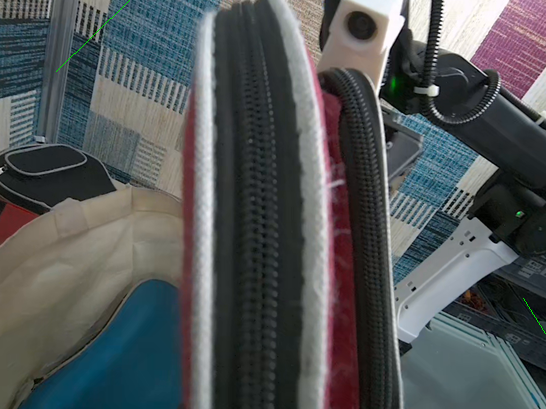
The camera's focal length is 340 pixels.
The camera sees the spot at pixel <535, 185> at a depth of 0.432 metres.
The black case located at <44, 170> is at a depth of 0.617 metres.
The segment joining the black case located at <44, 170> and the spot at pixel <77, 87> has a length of 0.213 metres.
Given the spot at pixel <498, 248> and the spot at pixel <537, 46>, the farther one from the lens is the spot at pixel <537, 46>.
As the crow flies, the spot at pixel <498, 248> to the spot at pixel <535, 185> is 0.088 metres.
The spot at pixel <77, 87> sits 0.728 metres from the camera.
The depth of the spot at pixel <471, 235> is 0.501 metres.
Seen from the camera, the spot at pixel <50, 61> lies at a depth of 0.686 metres.
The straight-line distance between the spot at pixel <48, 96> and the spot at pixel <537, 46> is 0.985 metres.
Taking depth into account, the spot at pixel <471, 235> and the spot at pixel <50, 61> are 0.834 metres apart.
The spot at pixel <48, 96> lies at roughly 0.719 metres from the camera.
